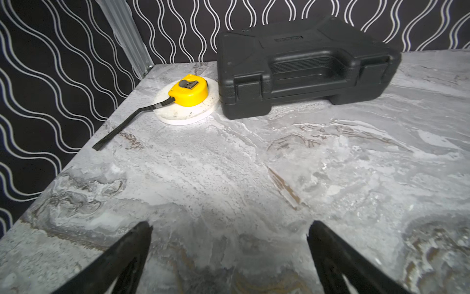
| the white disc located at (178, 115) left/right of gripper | left |
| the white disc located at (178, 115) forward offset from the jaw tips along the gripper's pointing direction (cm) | 18.0 |
